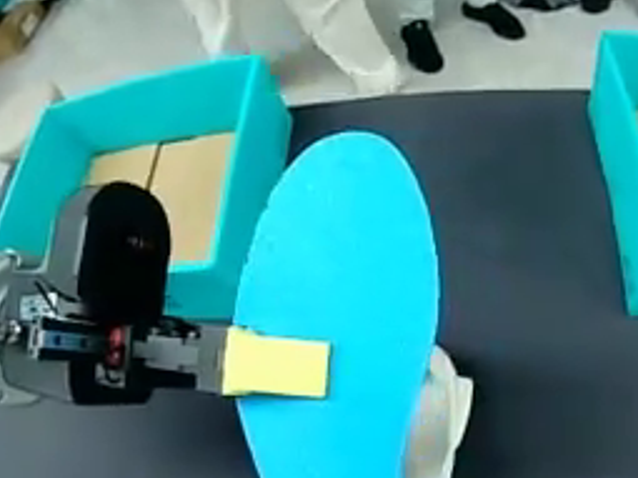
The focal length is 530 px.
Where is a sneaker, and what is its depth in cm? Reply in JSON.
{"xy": [491, 13], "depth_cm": 167.0}
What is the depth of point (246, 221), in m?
0.554
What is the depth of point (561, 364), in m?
0.512
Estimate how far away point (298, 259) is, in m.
0.222
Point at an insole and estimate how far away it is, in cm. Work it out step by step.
Position in the image: (341, 271)
Edge pixels: (241, 410), (414, 410)
Span in the image = 414 - 241 = 173 px
Real span: about 7.3 cm
Distance from the camera = focal length * real span / span in the image = 530 * 7.3 / 173 = 22.4 cm
